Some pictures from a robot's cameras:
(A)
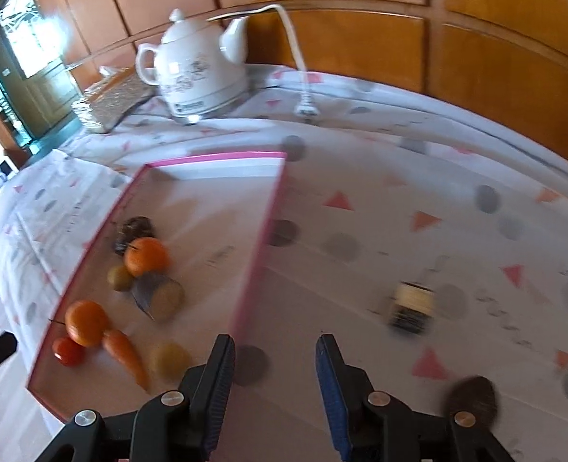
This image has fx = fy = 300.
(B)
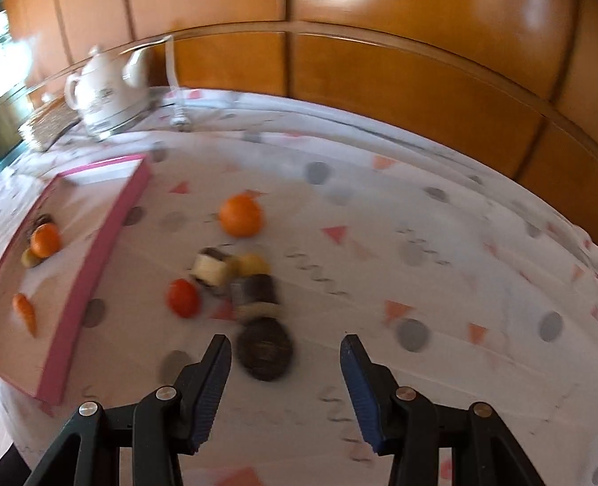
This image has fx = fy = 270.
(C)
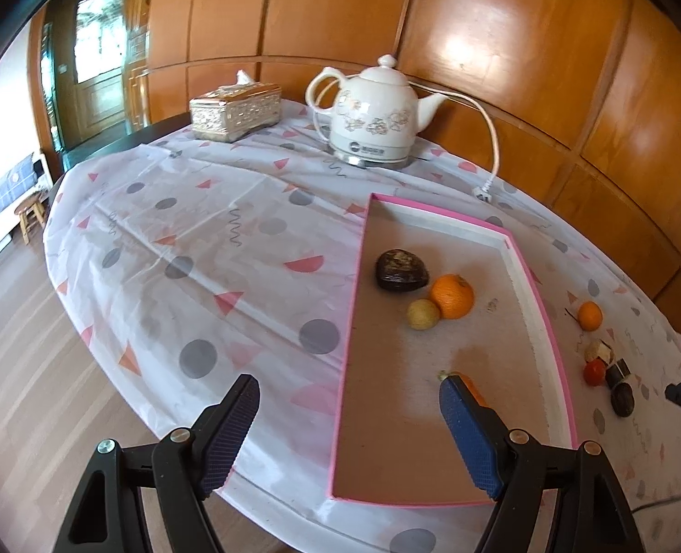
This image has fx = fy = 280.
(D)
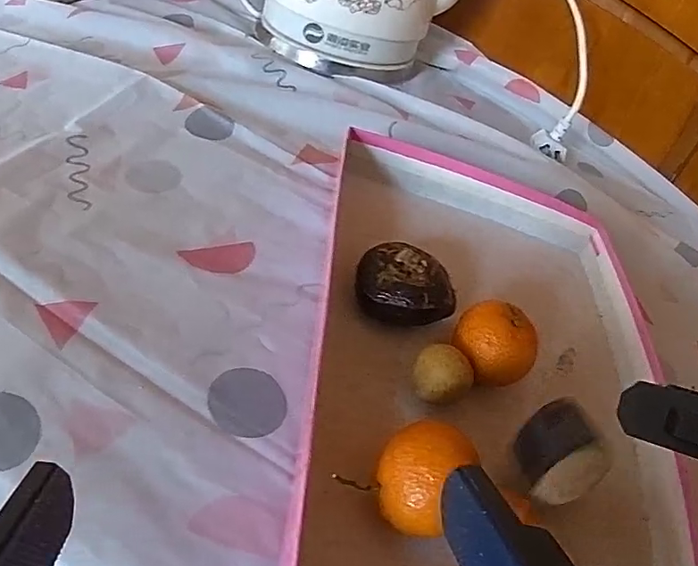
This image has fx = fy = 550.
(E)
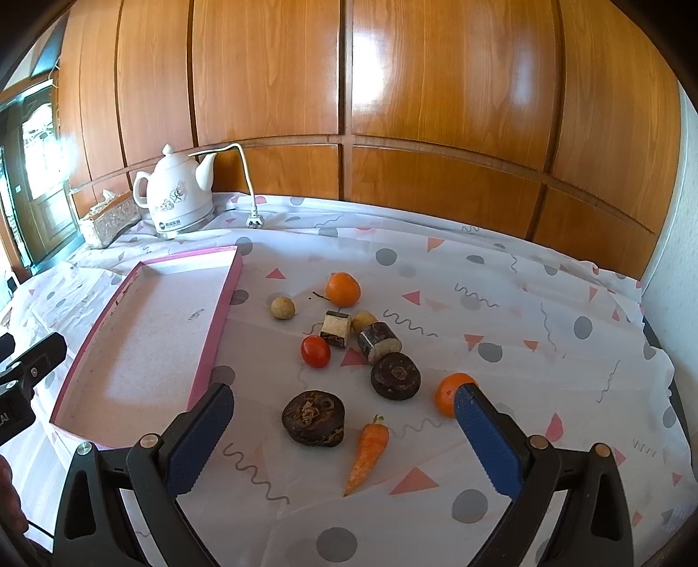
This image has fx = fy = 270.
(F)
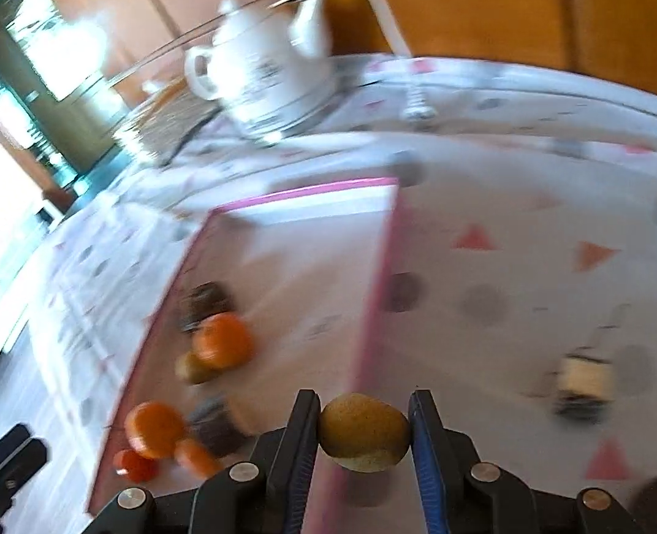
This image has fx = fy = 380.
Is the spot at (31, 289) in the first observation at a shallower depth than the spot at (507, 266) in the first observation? no
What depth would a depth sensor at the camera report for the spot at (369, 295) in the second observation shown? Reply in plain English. The depth is 22.3 centimetres.
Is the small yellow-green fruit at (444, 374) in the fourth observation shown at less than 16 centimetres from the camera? no
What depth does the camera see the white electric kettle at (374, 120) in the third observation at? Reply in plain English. Close to 38.2 centimetres.
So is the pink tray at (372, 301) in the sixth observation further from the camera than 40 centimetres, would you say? no
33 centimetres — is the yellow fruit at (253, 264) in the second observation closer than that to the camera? yes
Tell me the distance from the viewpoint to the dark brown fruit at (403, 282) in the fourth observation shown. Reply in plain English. Around 24.1 centimetres.
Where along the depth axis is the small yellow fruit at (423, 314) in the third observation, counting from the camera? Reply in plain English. Roughly 20.7 centimetres.
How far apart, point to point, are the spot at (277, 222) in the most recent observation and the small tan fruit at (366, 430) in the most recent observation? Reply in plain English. The distance is about 25.8 centimetres.
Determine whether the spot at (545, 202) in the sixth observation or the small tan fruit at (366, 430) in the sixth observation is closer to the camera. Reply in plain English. The small tan fruit at (366, 430) in the sixth observation is closer to the camera.
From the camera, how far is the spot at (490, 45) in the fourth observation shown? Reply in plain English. Looks like 52.6 centimetres.
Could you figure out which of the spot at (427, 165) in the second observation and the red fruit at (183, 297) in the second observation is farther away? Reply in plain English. The spot at (427, 165) in the second observation lies farther out.
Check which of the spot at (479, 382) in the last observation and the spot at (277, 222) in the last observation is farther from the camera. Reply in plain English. The spot at (277, 222) in the last observation, by depth.
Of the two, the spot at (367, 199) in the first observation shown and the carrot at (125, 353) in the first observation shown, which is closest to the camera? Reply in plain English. Closer: the carrot at (125, 353) in the first observation shown
